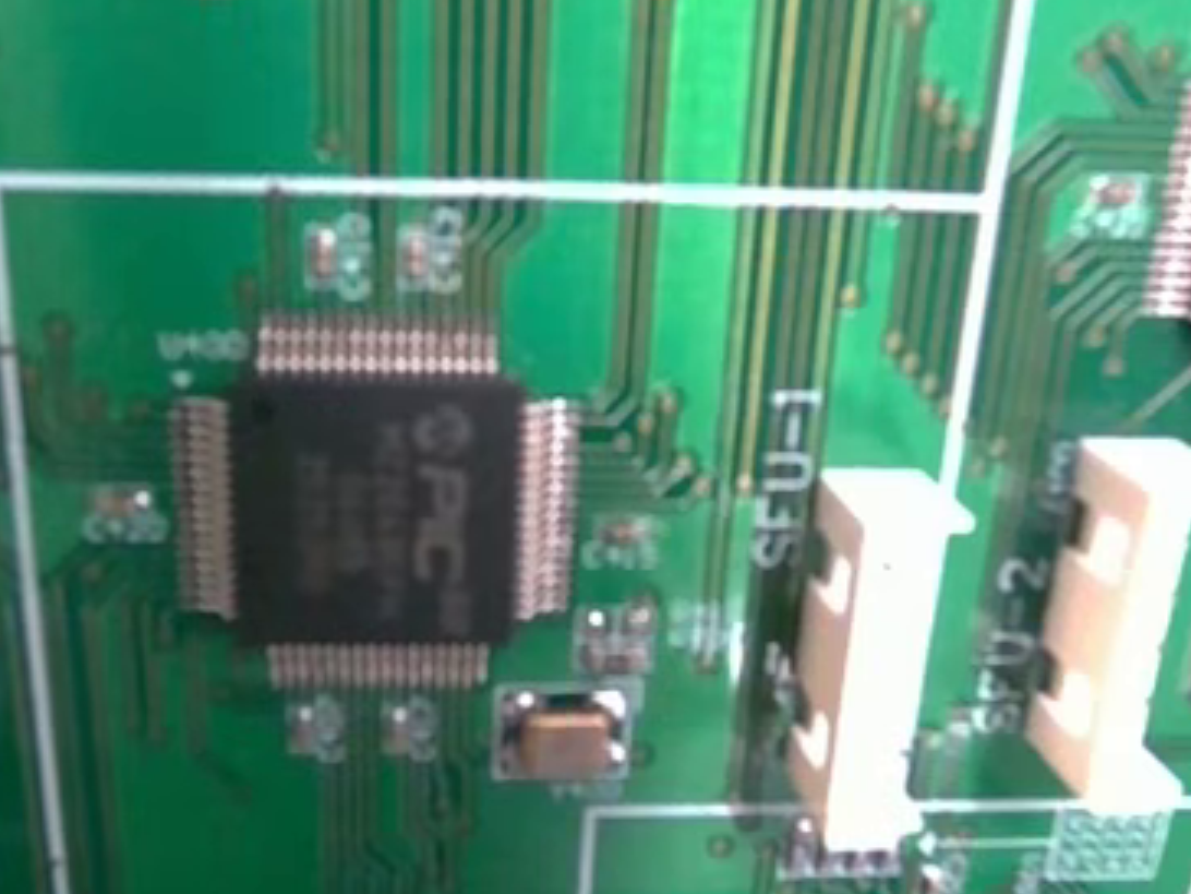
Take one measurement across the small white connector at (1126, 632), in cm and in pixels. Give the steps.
True size ≈ 1.4 cm
Edges: (1084, 802), (1174, 440)
Size in pixels = √((1174 - 1084)² + (802 - 440)²) = 373 px
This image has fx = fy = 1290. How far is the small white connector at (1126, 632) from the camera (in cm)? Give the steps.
Depth = focal length × true size / size in pixels = 1290 × 1.4 / 373 = 4.8 cm
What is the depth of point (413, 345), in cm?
4.1
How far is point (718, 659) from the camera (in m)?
0.047
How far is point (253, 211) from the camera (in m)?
0.040
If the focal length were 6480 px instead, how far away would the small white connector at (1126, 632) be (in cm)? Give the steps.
Depth = focal length × true size / size in pixels = 6480 × 1.4 / 373 = 24.3 cm
